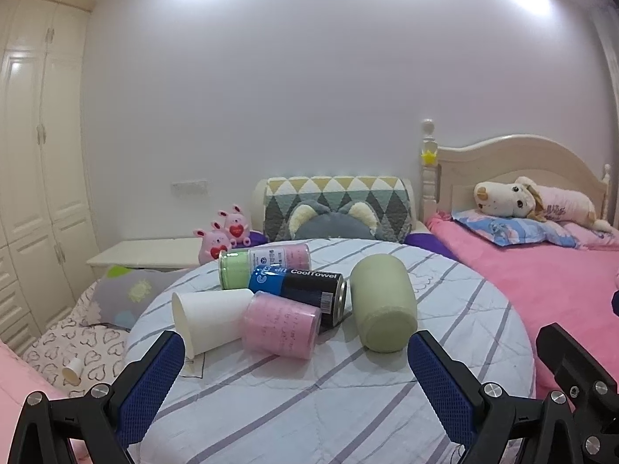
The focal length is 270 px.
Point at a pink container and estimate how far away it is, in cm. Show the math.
Location: (279, 325)
Edges: (244, 318), (317, 333)
Apparent size = sqrt((317 - 244)**2 + (333 - 318)**2) = 75 px
Physical size ~ 7.1 cm
Depth = focal length * physical size / apparent size = 270 * 7.1 / 75 = 25.6 cm
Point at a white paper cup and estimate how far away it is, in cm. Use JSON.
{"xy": [208, 319], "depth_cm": 25.7}
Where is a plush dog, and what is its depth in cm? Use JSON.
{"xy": [524, 198], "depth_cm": 93.4}
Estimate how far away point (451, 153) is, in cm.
111.6
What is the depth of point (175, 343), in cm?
9.9
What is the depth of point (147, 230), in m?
1.602
